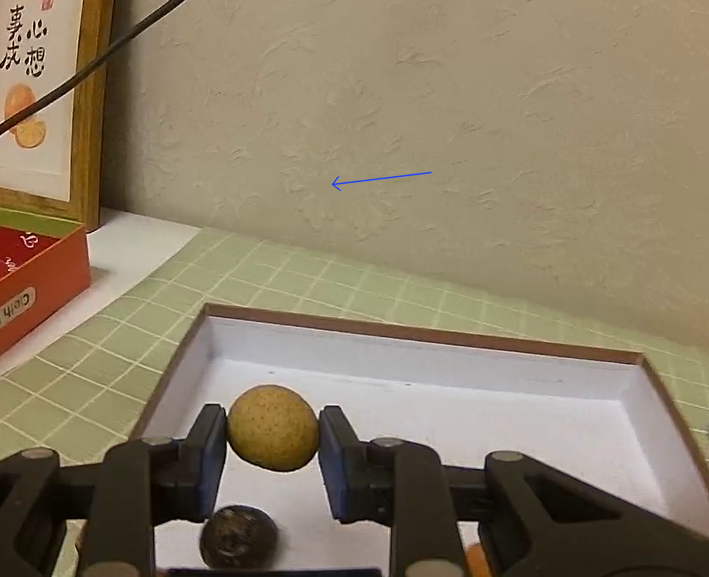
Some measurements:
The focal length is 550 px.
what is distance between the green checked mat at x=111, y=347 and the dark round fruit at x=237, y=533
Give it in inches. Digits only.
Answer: 8.2
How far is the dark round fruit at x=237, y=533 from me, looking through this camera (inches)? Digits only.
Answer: 9.3
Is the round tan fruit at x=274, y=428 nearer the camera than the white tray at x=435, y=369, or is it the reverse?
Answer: round tan fruit
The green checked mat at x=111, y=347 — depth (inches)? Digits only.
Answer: 15.1
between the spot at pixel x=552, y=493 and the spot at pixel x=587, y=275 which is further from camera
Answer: spot at pixel x=587, y=275
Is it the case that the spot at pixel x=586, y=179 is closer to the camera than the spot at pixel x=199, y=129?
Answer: Yep.
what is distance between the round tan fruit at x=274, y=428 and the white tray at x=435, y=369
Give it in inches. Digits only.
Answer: 10.3
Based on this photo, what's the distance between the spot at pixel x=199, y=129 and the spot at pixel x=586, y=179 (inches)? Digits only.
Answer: 15.9
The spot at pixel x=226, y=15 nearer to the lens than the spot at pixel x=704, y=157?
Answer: Nope.
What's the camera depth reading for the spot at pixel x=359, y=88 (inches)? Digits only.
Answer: 19.8
